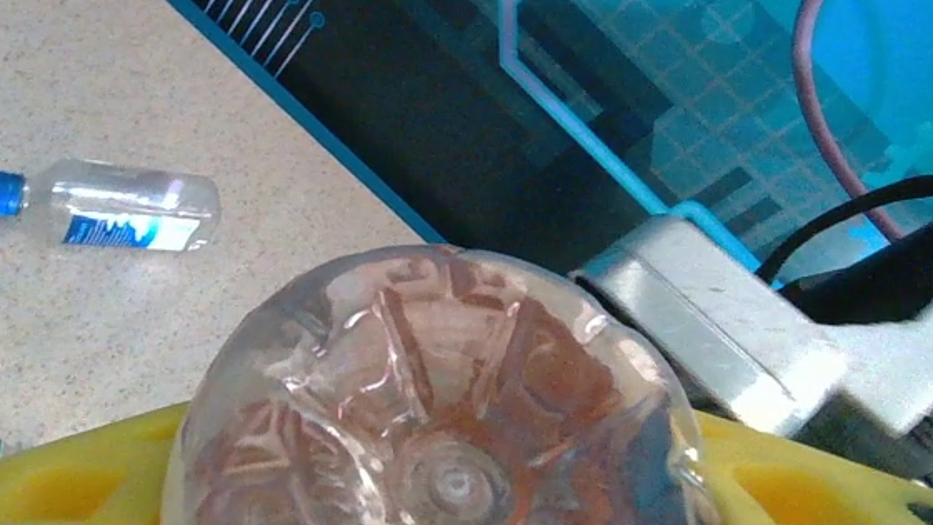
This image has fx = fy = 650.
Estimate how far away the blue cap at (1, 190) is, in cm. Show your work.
Actual span ≈ 2.9 cm
Edge pixels: (1, 172), (1, 215)
Span in pixels = 215 - 172 = 43 px
Distance from the camera = focal length × actual span / span in pixels = 650 × 2.9 / 43 = 43.8 cm
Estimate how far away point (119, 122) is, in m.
0.579
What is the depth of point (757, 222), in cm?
64.4
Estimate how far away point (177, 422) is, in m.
0.079
